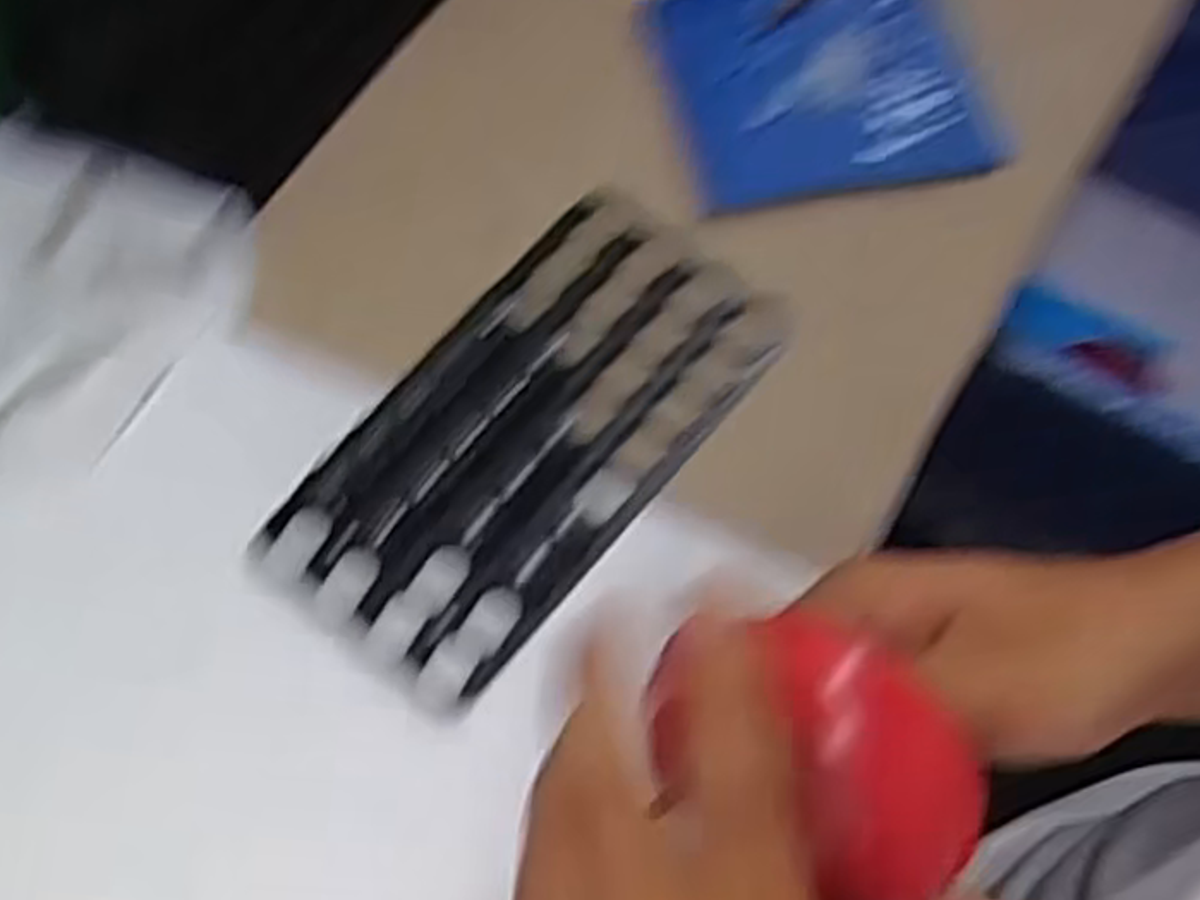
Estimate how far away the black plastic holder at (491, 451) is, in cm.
46.0
